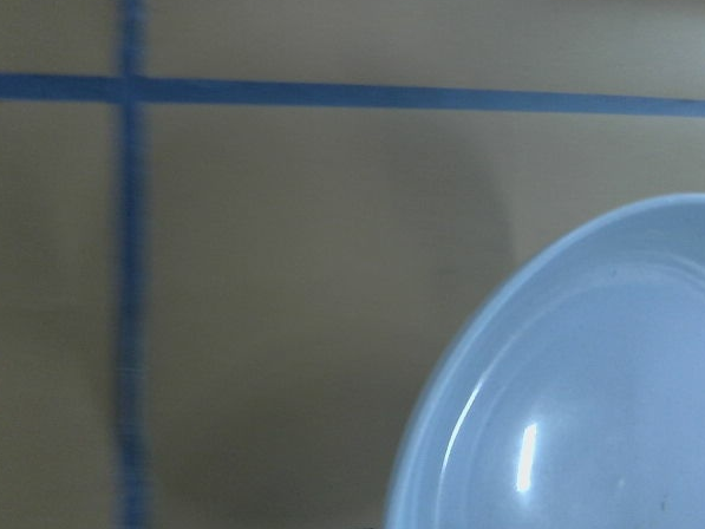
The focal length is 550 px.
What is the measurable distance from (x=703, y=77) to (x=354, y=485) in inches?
11.62

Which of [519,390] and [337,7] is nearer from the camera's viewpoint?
[519,390]

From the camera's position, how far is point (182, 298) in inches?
8.65

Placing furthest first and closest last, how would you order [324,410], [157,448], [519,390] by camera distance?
1. [324,410]
2. [157,448]
3. [519,390]

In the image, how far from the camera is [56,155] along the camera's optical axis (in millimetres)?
200

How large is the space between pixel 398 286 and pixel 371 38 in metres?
0.111

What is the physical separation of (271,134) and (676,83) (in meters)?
0.233

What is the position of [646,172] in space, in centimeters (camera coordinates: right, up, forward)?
(16.2, 5.0, 30.5)

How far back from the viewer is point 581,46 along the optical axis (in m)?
0.283

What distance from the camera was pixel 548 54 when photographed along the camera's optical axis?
0.906 ft

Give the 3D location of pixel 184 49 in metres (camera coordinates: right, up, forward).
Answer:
(-0.066, 0.085, 0.215)

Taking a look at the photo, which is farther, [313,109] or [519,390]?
[313,109]

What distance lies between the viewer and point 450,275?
26.4 cm

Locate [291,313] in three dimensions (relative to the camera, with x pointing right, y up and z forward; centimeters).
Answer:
(-2.7, -2.1, 23.7)

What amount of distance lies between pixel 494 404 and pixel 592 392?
3.8 centimetres

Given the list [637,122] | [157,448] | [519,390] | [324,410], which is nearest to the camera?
[519,390]

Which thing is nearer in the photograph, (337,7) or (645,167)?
(337,7)

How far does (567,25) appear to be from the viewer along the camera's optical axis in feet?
0.915

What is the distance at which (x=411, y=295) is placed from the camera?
257 millimetres

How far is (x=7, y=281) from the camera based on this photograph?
0.197 meters

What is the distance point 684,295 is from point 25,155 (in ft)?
0.805

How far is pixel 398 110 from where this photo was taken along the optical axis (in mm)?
249

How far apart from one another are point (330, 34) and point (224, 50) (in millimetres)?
46
